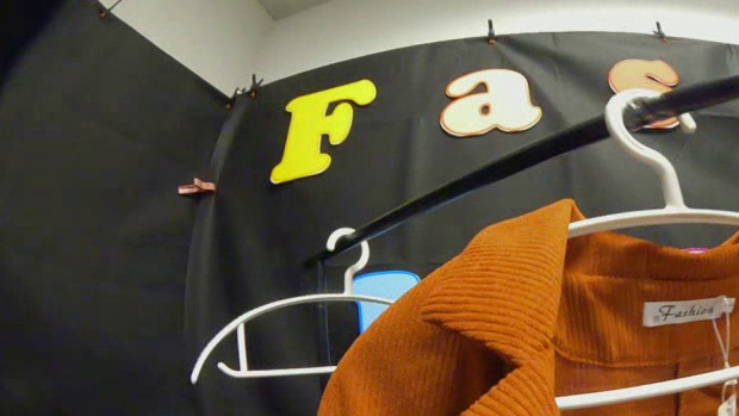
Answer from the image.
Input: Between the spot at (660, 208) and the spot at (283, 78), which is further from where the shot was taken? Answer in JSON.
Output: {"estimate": "spot at (283, 78)"}
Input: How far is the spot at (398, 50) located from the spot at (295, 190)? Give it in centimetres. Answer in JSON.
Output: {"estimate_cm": 58.1}
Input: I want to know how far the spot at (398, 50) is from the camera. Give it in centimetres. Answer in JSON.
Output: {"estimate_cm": 112.3}
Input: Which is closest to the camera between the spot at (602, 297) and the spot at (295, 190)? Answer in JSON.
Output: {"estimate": "spot at (602, 297)"}
